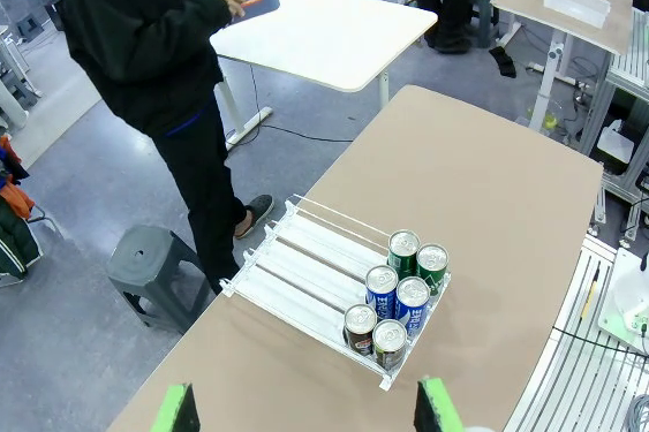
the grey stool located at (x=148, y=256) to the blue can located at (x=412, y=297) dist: 117.4 centimeters
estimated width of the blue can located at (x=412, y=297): 5.0 centimeters
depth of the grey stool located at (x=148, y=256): 150.1 centimeters
